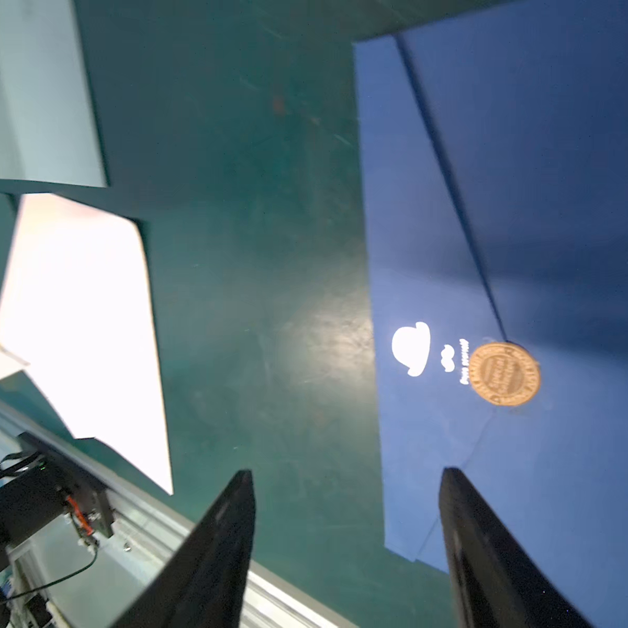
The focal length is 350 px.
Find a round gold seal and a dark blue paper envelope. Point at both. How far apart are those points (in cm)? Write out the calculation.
Round gold seal: pixel (502, 365), depth ≈ 13.4 cm
Dark blue paper envelope: pixel (565, 127), depth ≈ 10.6 cm
Difference in the image plane ≈ 7.2 cm
Depth difference = 13.4 − 10.6 = 2.8 cm
Straight-line distance = √(difference in the image plane² + depth difference²) = √(7.2² + 2.8²) = 7.7 cm
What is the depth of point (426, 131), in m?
0.125
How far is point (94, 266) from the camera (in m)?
0.265
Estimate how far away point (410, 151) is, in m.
0.129
